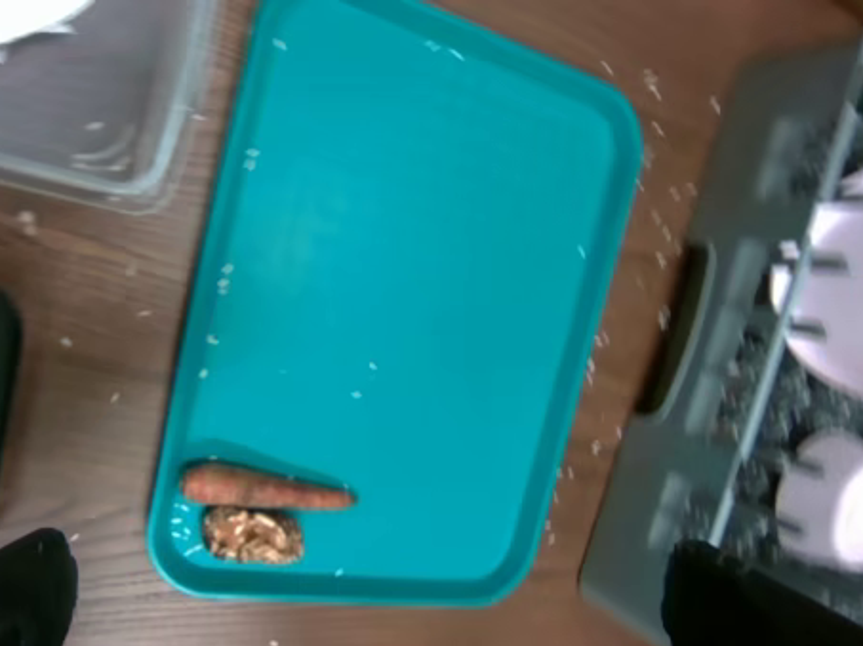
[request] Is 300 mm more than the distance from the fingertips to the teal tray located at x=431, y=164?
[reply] No.
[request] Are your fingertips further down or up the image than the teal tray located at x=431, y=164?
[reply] Down.
